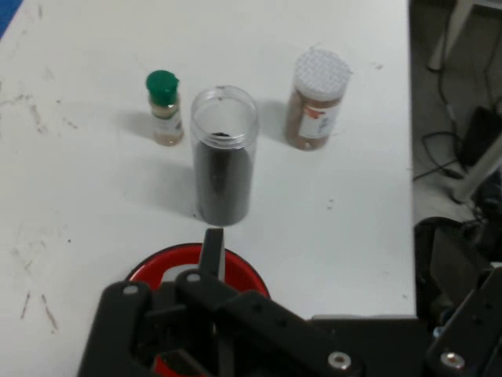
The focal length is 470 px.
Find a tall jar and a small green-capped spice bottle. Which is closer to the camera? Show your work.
Tall jar: at (223, 127), depth ≈ 42.5 cm
Small green-capped spice bottle: at (161, 82), depth ≈ 53.9 cm
Depths: 42.5 < 53.9
Answer: tall jar
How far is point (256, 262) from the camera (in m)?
0.546
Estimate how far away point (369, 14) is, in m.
0.764
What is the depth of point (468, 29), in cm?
153.6
